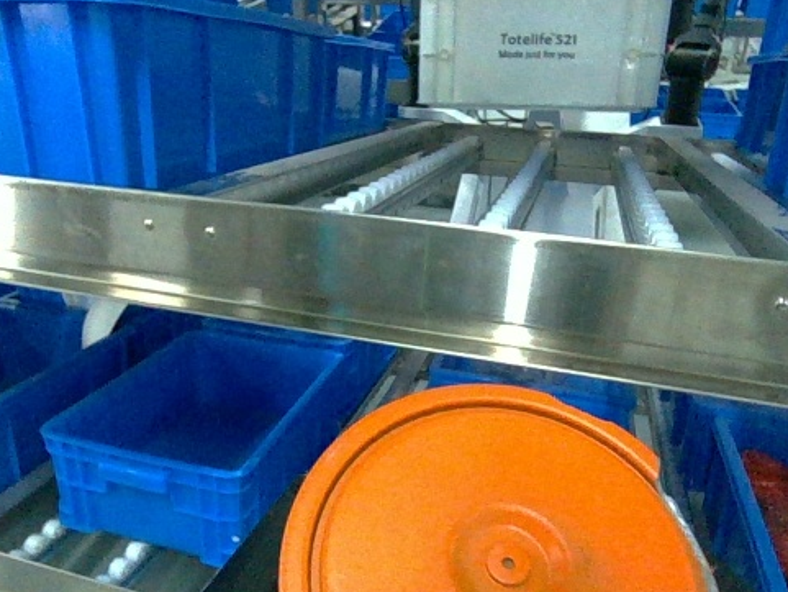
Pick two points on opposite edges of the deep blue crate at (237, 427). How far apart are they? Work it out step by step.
Real size ≈ 53.0 cm
Opposite edges: (79, 529), (349, 356)
Size in the image = √((349 - 79)² + (529 - 356)²) = 321 px
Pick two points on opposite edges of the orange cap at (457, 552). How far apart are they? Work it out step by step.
Real size ≈ 4.1 cm
Opposite edges: (282, 552), (693, 552)
Size in the image = 693 - 282 = 411 px
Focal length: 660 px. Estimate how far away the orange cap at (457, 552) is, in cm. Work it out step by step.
Distance from the camera = focal length × real size / size in the image = 660 × 4.1 / 411 = 6.6 cm
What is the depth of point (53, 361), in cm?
140.1
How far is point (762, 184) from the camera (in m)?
0.821
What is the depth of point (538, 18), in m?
1.019
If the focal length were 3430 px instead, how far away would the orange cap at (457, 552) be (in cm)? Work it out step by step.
Distance from the camera = focal length × real size / size in the image = 3430 × 4.1 / 411 = 34.2 cm
